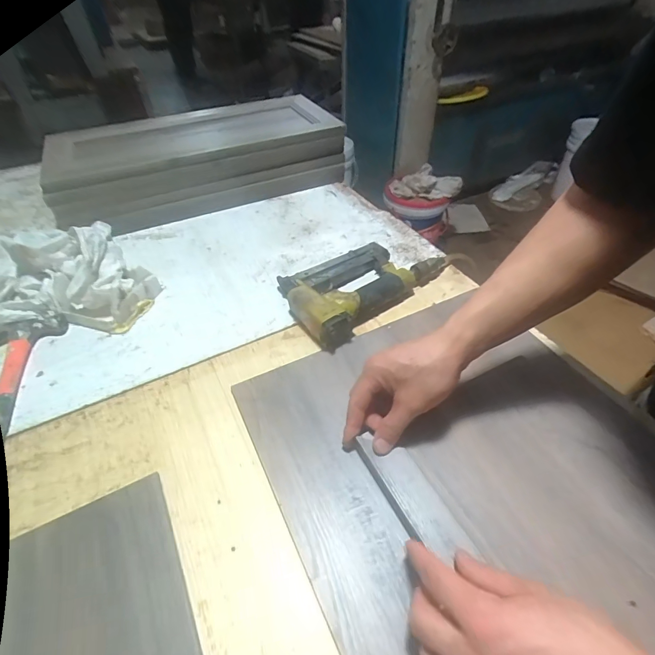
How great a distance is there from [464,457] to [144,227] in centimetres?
68.4

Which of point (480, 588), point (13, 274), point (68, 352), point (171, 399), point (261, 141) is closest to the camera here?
point (480, 588)

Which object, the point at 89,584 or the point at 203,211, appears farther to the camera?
the point at 203,211

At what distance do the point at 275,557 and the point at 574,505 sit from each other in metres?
0.27

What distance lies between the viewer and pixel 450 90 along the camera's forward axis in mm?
2189

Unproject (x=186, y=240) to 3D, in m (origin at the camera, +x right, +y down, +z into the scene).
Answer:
(-0.252, -0.156, 0.706)

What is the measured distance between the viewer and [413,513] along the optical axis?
34.1 cm

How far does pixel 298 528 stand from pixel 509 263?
307 millimetres

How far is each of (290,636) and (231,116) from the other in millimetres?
928

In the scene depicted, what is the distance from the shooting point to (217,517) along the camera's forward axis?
0.37 m

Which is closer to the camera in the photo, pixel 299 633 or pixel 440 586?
pixel 440 586

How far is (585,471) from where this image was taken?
377mm

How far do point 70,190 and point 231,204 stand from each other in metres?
0.27

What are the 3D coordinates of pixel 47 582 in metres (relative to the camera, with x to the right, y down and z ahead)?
(-0.230, 0.210, 0.325)

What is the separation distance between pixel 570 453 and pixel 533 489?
0.181 ft

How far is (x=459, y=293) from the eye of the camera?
0.57 metres

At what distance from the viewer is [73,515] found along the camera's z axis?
35.7 centimetres

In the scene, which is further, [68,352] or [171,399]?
[68,352]

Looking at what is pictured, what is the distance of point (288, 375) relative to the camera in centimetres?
47.9

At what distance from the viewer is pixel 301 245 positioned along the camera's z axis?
0.67 meters

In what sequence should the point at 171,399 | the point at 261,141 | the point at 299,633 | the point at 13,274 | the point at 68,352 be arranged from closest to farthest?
the point at 299,633 → the point at 171,399 → the point at 68,352 → the point at 13,274 → the point at 261,141

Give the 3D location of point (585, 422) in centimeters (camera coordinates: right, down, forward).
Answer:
(26.6, 9.8, 40.8)

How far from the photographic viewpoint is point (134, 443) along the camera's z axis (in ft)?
1.40
